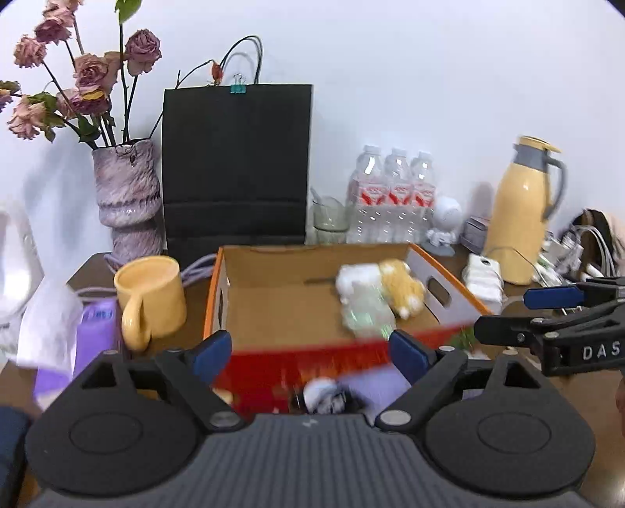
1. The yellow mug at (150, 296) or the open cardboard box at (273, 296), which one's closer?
Between the open cardboard box at (273, 296) and the yellow mug at (150, 296), the one more in the foreground is the yellow mug.
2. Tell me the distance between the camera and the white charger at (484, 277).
The white charger at (484, 277) has a depth from the camera of 0.474 m.
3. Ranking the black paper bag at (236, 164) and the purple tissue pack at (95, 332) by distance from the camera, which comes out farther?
For the black paper bag at (236, 164) versus the purple tissue pack at (95, 332), the deeper object is the black paper bag.
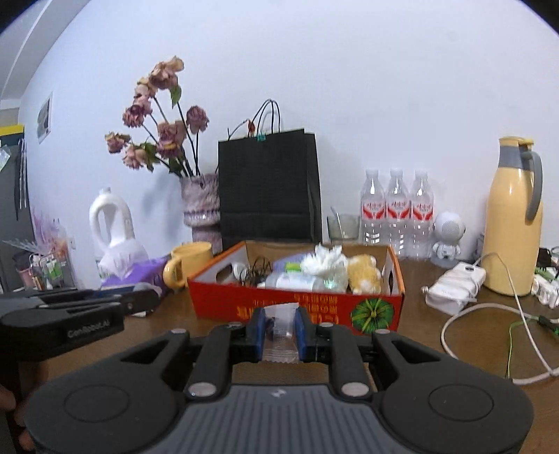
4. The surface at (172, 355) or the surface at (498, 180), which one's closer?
Between the surface at (498, 180) and the surface at (172, 355), the one more in the foreground is the surface at (172, 355).
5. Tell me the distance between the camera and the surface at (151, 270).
The surface at (151, 270) has a depth from the camera of 0.462 m.
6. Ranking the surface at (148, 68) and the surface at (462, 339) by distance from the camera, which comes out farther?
For the surface at (148, 68) versus the surface at (462, 339), the deeper object is the surface at (148, 68).
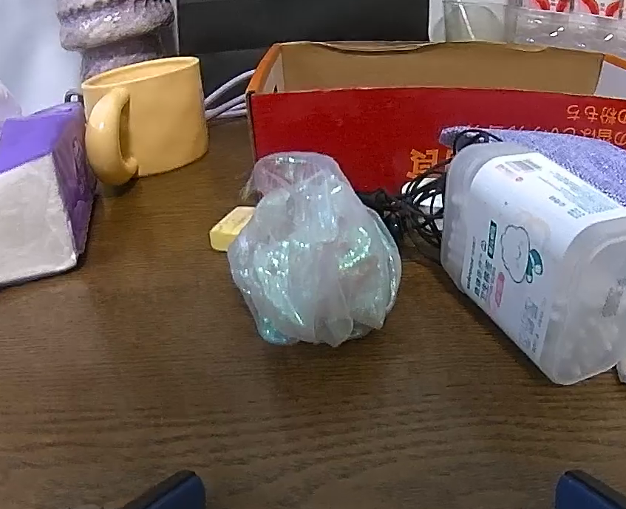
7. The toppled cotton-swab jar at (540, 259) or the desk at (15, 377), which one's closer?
Between the desk at (15, 377) and the toppled cotton-swab jar at (540, 259), the one more in the foreground is the toppled cotton-swab jar.
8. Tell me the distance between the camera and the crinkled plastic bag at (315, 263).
The crinkled plastic bag at (315, 263) has a depth from the camera of 0.184 m.
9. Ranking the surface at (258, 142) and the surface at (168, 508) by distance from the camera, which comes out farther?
For the surface at (258, 142) versus the surface at (168, 508), the deeper object is the surface at (258, 142).
